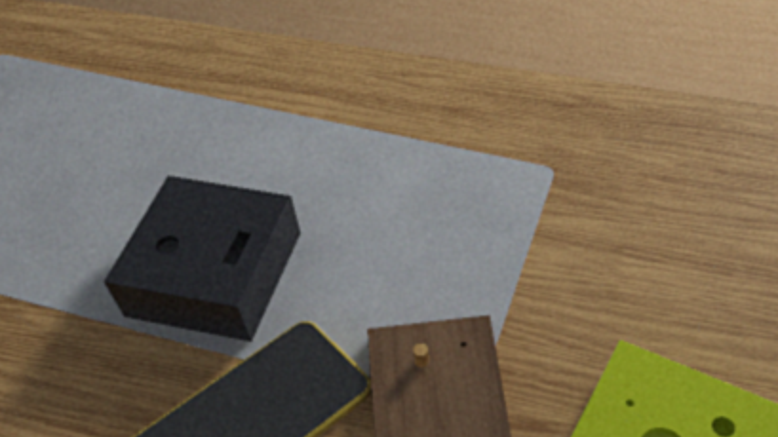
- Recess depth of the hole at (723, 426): 12 millimeters
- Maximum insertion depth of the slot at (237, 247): 8 millimeters
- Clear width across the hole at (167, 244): 15 millimeters
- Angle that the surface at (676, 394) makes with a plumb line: 90 degrees
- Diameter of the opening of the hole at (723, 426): 14 millimeters
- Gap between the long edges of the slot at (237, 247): 10 millimeters
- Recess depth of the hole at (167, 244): 5 millimeters
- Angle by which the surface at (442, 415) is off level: 0 degrees
